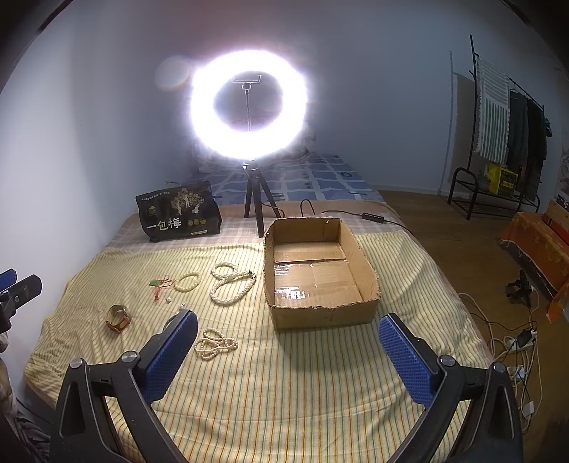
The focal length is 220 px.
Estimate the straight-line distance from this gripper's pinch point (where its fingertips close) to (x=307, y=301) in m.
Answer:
0.245

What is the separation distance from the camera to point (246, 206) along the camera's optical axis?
25.14 inches

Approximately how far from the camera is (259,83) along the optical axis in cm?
39.7

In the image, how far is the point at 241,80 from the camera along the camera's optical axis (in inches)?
15.24

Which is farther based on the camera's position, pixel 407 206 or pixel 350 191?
pixel 407 206

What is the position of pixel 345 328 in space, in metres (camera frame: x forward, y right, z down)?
(0.320, 0.093, 0.127)

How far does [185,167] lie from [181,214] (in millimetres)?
794

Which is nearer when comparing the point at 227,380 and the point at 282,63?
the point at 227,380

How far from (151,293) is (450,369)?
0.485 m

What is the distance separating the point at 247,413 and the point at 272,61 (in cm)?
64.5

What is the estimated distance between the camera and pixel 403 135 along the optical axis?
5.060ft

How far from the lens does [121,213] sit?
2.118 feet

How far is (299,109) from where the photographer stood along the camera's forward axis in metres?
0.439

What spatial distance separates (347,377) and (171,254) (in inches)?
18.81

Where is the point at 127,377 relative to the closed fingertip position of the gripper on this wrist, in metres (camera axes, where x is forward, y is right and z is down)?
(-0.079, -0.055, 0.008)

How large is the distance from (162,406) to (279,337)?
211 mm

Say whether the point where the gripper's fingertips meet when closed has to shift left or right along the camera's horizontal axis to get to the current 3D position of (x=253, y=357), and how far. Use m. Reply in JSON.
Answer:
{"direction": "left", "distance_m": 0.049}

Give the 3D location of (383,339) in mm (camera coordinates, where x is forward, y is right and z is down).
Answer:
(98, 50, 47)

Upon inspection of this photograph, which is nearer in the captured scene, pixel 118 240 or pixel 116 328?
pixel 116 328

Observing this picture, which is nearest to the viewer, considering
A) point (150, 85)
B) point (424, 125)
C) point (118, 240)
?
point (118, 240)

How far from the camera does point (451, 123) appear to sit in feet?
4.540

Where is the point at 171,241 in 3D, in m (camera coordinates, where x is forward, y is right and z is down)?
(0.561, -0.327, -0.018)

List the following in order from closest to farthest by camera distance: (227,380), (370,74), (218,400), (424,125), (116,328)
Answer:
(218,400), (227,380), (116,328), (370,74), (424,125)

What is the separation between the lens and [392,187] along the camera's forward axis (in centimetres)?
182.3

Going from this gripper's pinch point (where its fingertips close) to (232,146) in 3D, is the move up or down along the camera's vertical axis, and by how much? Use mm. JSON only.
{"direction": "up", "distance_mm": 283}

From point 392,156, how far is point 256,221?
1.628 metres

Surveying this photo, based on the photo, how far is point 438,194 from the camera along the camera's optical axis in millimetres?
1802
